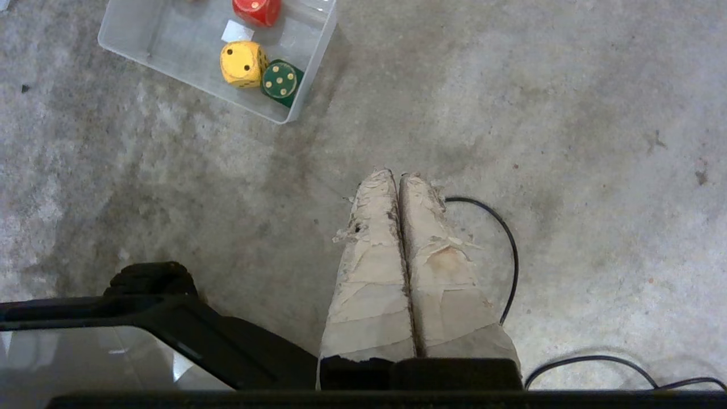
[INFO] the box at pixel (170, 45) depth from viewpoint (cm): 53.4
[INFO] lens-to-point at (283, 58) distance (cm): 52.7
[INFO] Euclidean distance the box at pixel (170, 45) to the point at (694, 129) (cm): 75.9
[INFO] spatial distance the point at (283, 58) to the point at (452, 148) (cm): 27.6
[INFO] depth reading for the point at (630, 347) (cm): 54.3
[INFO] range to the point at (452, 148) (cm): 52.7
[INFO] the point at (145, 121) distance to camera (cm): 54.9
